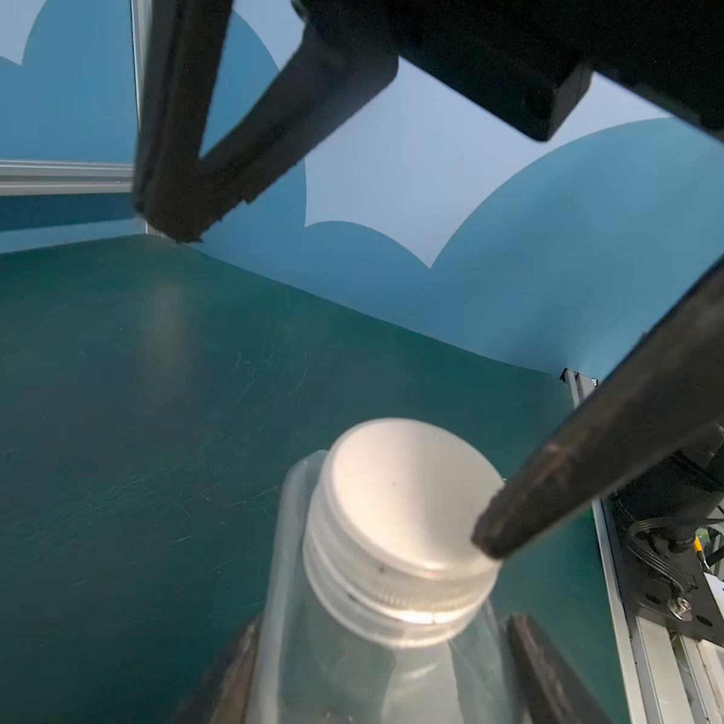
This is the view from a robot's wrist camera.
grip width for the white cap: 32 mm.
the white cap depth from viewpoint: 67 mm.
